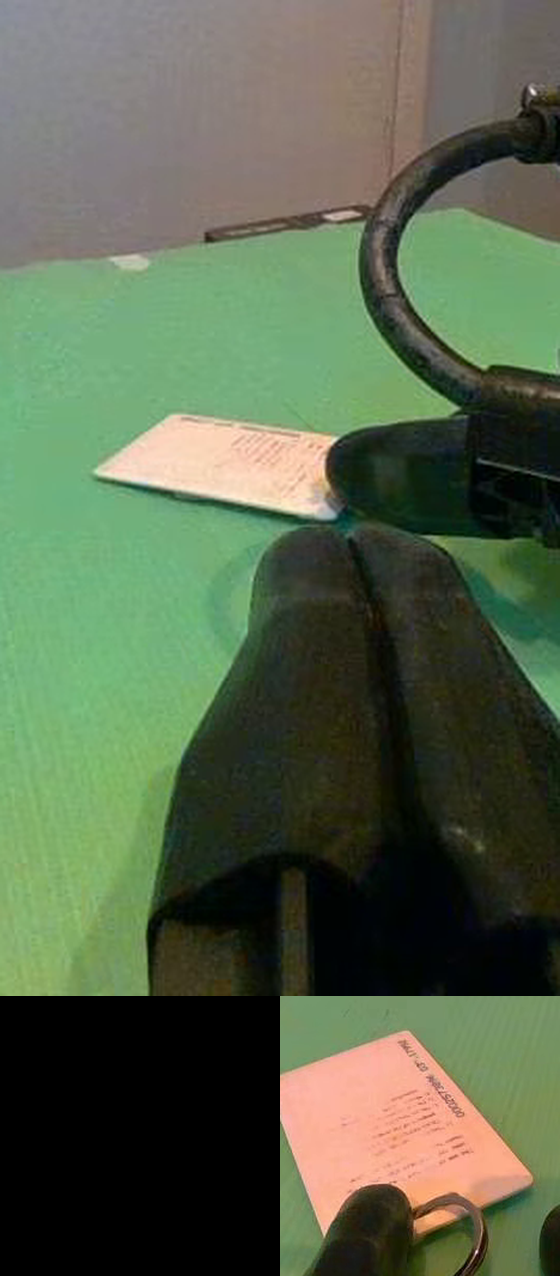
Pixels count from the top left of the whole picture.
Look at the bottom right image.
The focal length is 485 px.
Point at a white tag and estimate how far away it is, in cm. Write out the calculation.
Pixel: (391, 1124)
Edge pixels: (300, 1171), (474, 1107)
Apparent size = sqrt((474 - 300)^2 + (1171 - 1107)^2) = 185 px
Physical size ≈ 5.1 cm
Depth = focal length * physical size / apparent size = 485 * 5.1 / 185 = 13.4 cm
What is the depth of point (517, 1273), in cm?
11.0
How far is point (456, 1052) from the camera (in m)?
0.167
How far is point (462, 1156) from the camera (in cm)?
12.4
